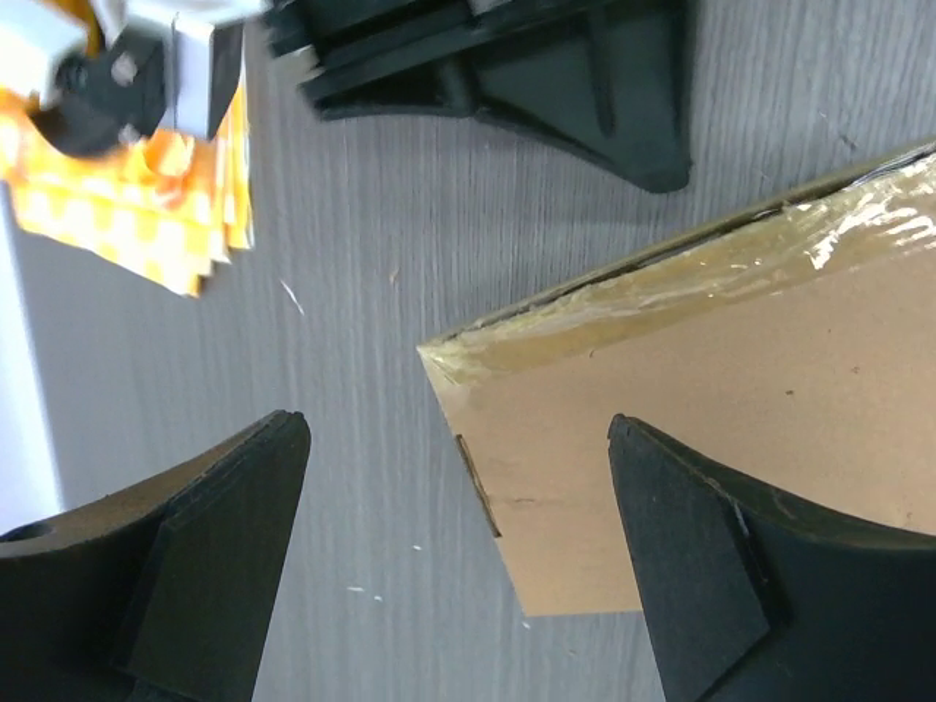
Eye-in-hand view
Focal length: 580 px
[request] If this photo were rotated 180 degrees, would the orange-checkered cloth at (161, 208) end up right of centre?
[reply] yes
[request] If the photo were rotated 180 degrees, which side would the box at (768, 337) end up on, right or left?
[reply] left
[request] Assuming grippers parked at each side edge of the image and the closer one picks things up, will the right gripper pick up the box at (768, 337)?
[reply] yes
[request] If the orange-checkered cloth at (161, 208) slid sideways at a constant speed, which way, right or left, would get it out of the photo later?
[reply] right
